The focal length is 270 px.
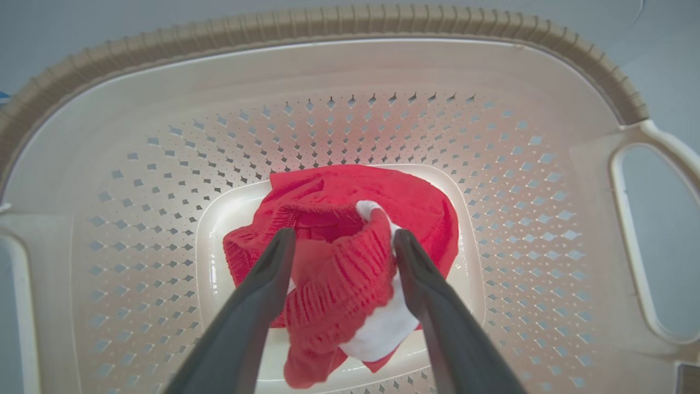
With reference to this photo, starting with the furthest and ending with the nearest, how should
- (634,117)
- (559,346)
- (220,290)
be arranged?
(220,290) > (559,346) > (634,117)

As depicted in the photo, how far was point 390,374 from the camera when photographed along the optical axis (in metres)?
0.193

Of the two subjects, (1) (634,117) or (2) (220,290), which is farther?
(2) (220,290)

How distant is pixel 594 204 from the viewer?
12.5 cm

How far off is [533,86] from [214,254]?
0.244 m

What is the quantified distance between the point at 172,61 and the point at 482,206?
7.99 inches

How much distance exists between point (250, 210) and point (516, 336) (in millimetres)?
213

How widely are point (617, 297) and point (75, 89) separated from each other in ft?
0.832

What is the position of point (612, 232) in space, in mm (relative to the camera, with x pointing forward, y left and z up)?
(119, -122, -18)

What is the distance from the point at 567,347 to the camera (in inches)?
5.42

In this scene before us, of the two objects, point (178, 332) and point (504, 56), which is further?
point (178, 332)

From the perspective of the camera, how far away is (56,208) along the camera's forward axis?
117 millimetres

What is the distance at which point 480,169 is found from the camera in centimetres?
18.7

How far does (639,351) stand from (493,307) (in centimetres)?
8.7

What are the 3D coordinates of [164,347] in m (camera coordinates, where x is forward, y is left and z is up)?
(0.170, 0.121, -0.101)

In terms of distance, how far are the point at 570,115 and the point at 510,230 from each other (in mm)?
81

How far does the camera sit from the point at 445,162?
0.210 m

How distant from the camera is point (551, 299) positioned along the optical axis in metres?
0.151

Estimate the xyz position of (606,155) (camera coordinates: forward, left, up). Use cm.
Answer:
(11.6, -11.6, 1.7)

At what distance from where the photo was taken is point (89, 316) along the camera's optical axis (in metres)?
0.129

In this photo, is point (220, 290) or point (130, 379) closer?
point (130, 379)

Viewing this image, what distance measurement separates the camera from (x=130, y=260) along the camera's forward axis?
160 mm

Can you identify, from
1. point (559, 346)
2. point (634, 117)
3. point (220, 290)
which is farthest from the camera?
point (220, 290)
